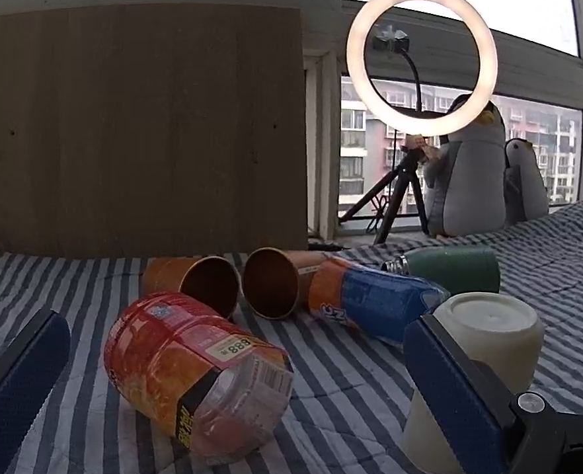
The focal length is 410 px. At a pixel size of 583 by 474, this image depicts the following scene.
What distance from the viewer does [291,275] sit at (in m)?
0.406

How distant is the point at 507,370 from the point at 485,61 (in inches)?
21.05

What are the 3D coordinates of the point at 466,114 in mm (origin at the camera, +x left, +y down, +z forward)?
(-294, -193, 607)

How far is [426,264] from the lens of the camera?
1.334 feet

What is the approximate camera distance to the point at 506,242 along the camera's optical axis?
681 mm

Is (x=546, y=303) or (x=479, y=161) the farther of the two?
(x=479, y=161)

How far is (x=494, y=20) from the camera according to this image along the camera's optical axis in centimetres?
81.5

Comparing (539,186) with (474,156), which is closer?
(474,156)

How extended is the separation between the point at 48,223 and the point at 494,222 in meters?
0.809

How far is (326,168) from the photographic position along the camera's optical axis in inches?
28.80

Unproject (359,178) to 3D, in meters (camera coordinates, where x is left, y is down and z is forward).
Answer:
(-0.136, -0.114, 0.796)

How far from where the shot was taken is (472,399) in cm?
7.7

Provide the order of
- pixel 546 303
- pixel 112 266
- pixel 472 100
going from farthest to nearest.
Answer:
pixel 472 100, pixel 112 266, pixel 546 303

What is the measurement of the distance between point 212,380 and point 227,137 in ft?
1.541

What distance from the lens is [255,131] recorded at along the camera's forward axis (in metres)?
0.613

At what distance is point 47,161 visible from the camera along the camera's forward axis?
20.77 inches

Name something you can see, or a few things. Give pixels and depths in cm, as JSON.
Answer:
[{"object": "orange plastic jar", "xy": [195, 377], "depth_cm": 19.6}]

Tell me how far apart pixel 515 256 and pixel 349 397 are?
18.52 inches
